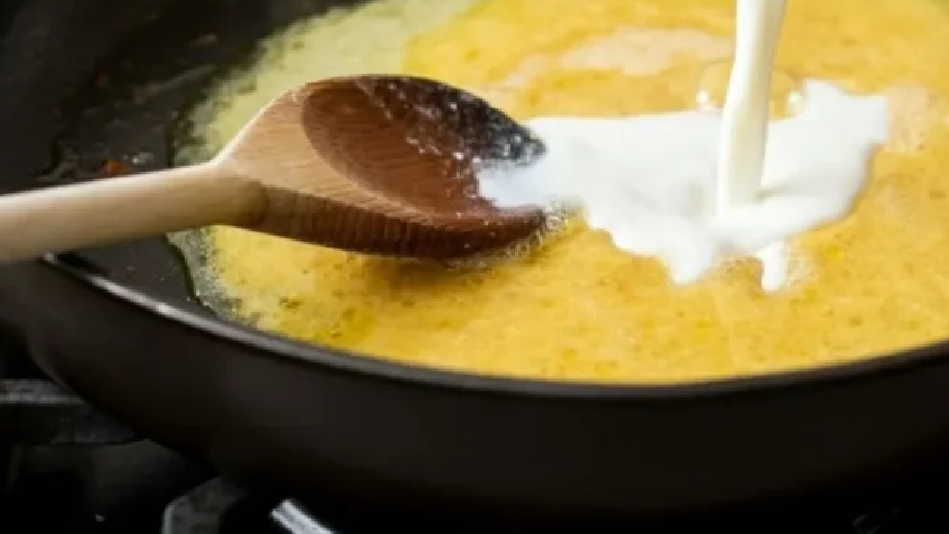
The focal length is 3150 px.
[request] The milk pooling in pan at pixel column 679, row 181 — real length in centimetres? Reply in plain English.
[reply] The longest side of the milk pooling in pan at pixel column 679, row 181 is approximately 7.8 centimetres.
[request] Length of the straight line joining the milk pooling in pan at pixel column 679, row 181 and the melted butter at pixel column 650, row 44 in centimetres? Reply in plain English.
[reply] A string stretched from the milk pooling in pan at pixel column 679, row 181 to the melted butter at pixel column 650, row 44 would measure 6.2 centimetres.
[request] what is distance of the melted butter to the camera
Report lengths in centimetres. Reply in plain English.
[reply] The distance from the camera to the melted butter is 68.8 centimetres.
